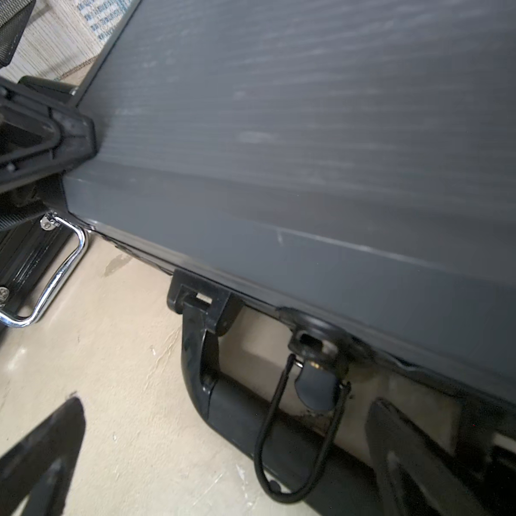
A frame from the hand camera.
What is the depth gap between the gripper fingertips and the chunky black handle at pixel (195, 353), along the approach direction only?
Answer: 49 mm
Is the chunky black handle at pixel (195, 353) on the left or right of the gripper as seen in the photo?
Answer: left
